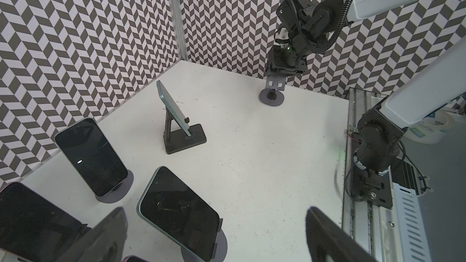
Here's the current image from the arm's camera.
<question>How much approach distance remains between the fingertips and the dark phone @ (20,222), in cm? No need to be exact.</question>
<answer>around 13 cm</answer>
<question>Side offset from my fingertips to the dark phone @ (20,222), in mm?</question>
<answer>left: 292 mm</answer>
